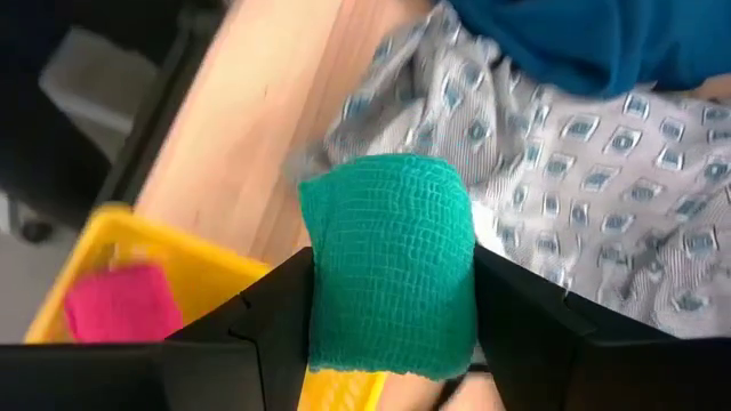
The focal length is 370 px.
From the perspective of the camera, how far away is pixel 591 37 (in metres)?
0.222

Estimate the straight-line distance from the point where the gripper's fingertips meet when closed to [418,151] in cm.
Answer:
11.5

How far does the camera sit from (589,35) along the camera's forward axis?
0.222m

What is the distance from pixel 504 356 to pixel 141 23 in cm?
27.1

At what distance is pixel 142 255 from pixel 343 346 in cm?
14.0

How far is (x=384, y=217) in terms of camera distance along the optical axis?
0.290ft

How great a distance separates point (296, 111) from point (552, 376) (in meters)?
0.219

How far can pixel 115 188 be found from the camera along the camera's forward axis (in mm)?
220

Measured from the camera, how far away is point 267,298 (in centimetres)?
7.2

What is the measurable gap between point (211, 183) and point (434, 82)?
0.484ft

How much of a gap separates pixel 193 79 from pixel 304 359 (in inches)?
8.40

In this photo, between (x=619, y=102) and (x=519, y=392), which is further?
(x=619, y=102)

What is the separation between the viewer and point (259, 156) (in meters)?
0.238

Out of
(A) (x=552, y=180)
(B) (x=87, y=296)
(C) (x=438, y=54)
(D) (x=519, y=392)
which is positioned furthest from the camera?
(A) (x=552, y=180)

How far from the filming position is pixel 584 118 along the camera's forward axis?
24.3 cm

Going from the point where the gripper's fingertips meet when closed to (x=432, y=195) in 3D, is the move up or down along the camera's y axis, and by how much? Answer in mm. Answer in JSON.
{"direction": "up", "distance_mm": 21}

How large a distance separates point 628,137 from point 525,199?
0.254ft

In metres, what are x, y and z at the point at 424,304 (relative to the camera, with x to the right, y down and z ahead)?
(0.013, 0.022, 0.083)

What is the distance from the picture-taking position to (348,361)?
84mm

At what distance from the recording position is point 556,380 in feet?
0.209

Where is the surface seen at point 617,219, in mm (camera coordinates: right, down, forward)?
(179, 10, 261)

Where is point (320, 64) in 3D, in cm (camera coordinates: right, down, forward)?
(-3.1, -9.7, 25.4)

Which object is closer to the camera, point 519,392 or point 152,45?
point 519,392

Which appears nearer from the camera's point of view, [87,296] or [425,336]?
[425,336]

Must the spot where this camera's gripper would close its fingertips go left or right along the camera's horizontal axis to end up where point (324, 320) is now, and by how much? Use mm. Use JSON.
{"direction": "left", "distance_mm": 20}

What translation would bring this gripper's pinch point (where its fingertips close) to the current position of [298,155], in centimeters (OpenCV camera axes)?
(-4.8, -4.6, 9.9)

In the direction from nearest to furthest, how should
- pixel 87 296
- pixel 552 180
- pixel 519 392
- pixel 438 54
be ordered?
1. pixel 519 392
2. pixel 87 296
3. pixel 438 54
4. pixel 552 180
